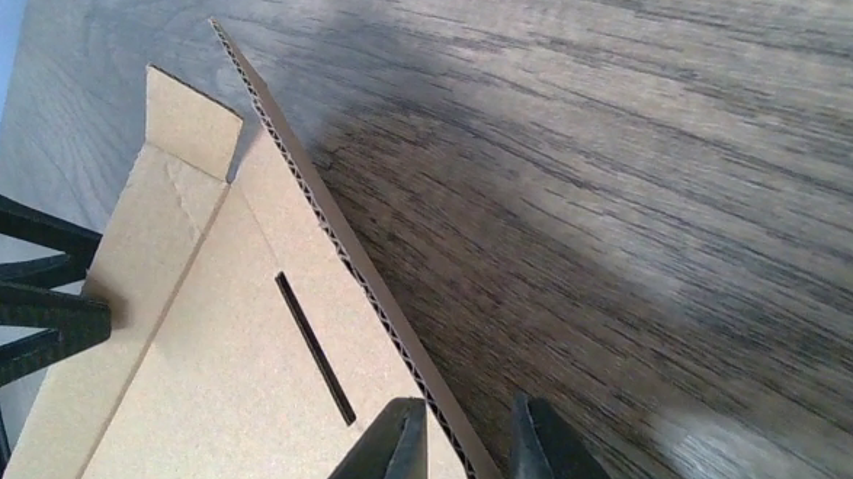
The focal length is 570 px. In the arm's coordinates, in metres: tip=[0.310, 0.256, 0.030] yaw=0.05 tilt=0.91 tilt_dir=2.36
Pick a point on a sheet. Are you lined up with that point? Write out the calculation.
Sheet: at (186, 388)
Where the gripper would land, going straight down: (467, 432)
Error right in the picture ~ -0.141 m
Error up in the picture ~ -0.003 m
Picture right, in the arm's axes = (cos(yaw), sin(yaw)) = (cos(0.05), sin(0.05)) = (0.999, 0.050)
Picture up, in the arm's axes = (-sin(yaw), cos(yaw)) = (-0.050, 0.999)
Move = error right * picture right + error up * picture up = -0.141 * (0.999, 0.050) + (-0.003) * (-0.050, 0.999) = (-0.141, -0.010) m
New position = tip + move = (0.310, 0.256) + (-0.141, -0.010) = (0.169, 0.246) m
Length of the move = sqrt((-0.141)**2 + (-0.010)**2) = 0.141 m
Lined up (within 0.02 m)? 0.141 >= 0.02, so no
